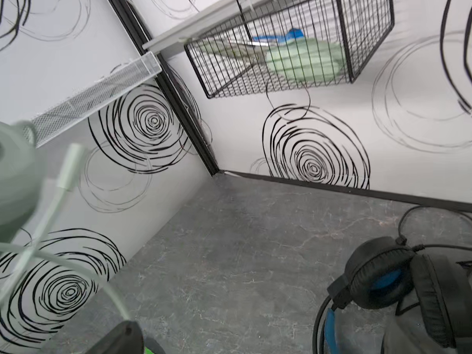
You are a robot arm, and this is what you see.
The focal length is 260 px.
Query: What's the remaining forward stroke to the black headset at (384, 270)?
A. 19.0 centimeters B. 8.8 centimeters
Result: A
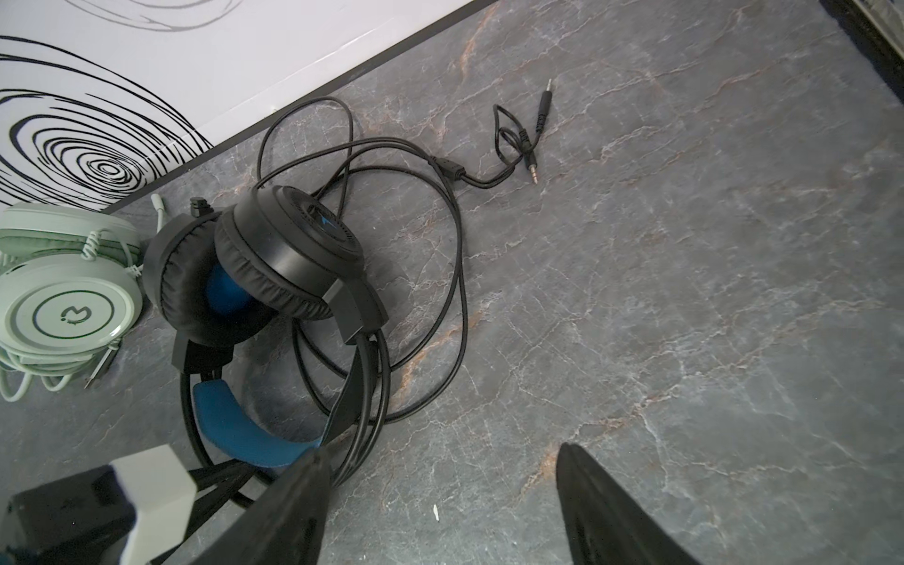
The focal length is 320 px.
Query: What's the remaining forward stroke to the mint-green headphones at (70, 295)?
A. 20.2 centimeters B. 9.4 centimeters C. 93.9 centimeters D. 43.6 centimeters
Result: A
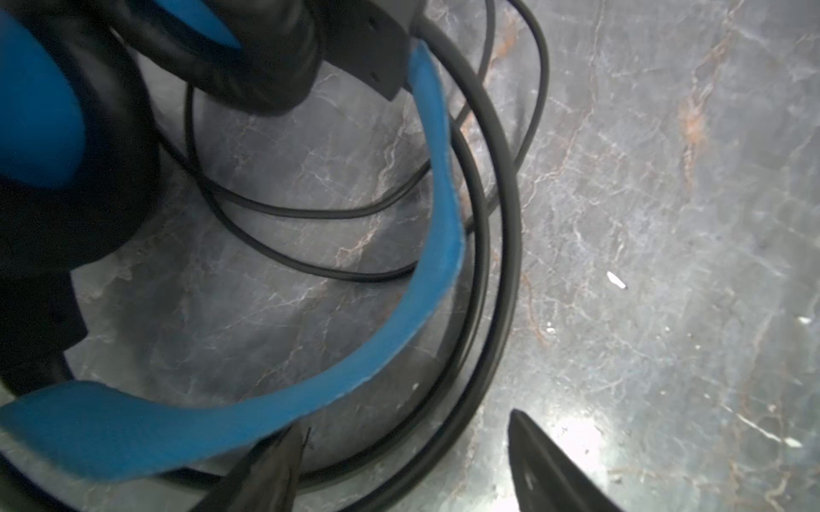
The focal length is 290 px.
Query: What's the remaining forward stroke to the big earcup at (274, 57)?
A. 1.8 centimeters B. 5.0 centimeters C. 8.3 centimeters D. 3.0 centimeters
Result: B
